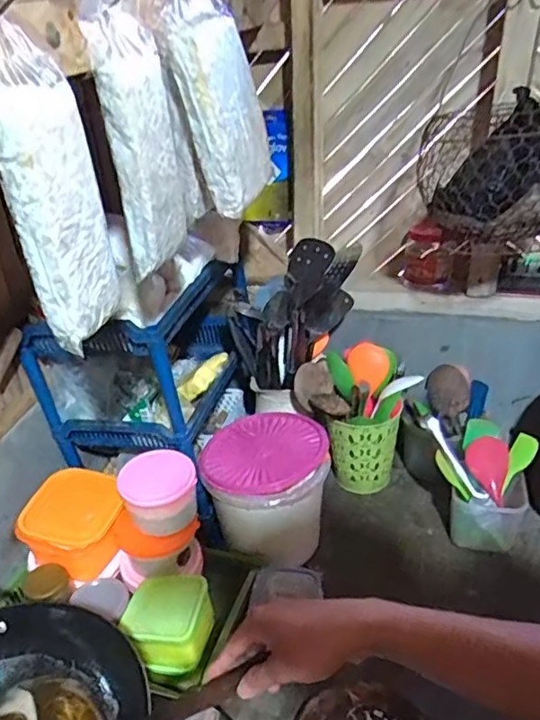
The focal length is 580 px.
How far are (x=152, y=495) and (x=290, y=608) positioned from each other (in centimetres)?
38.3

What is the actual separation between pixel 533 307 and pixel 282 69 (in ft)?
1.98

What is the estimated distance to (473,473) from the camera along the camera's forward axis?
97.9 cm

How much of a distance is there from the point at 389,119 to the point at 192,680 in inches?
39.51

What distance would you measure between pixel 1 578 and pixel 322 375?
0.63 m

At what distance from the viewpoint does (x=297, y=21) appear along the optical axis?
37.67 inches

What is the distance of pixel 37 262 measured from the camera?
0.47 metres

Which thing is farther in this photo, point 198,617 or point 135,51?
point 198,617

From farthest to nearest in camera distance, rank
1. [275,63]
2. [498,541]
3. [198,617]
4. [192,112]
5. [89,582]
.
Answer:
[275,63] > [498,541] > [89,582] > [198,617] > [192,112]

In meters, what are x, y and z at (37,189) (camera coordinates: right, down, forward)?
(-0.175, -0.127, 0.437)

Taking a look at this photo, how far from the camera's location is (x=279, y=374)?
3.442 ft

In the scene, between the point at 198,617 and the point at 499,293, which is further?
the point at 499,293

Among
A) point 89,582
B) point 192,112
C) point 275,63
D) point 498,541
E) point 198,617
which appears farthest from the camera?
point 275,63

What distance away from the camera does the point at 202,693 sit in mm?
480

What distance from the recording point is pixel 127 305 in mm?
821

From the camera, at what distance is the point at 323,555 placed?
974mm

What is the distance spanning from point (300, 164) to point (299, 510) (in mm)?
595

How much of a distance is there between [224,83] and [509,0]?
47.0 cm

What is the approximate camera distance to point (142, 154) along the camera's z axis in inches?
23.07

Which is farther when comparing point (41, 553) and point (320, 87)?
point (320, 87)

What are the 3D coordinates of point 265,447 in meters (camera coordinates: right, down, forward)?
(-0.008, 0.144, 0.931)

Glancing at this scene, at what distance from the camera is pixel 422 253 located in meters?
1.07

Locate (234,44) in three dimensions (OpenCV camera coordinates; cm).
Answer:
(-4.4, -37.7, 73.6)
